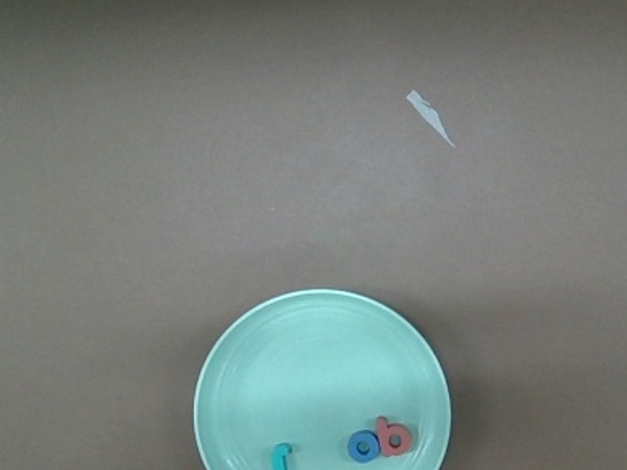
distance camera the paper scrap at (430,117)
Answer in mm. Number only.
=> 490
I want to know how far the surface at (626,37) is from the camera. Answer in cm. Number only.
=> 47.4
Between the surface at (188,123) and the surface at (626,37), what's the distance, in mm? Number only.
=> 346
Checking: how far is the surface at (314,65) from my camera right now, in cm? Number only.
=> 49.9
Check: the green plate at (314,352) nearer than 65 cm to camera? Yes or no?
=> yes
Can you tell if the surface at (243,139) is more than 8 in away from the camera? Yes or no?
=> yes
